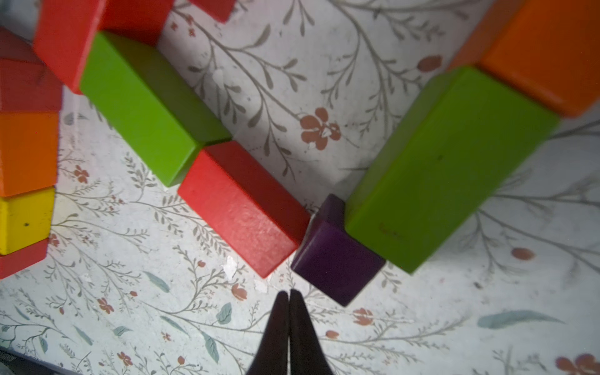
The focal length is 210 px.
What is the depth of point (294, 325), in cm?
7.3
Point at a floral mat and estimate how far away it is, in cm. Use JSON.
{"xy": [130, 308], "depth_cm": 18.8}
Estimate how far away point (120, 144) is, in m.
0.14
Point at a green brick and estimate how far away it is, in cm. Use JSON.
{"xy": [448, 168], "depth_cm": 6.6}
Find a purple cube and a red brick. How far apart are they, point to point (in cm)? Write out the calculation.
Purple cube: at (334, 263), depth ≈ 8.8 cm
Red brick: at (240, 207), depth ≈ 9.3 cm
Gap in the image plane ≈ 4.6 cm
Depth gap = 9.3 − 8.8 = 0.5 cm
Distance = √(gap in the image plane² + depth gap²) = √(4.6² + 0.5²) = 4.6 cm
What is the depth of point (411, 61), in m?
0.09
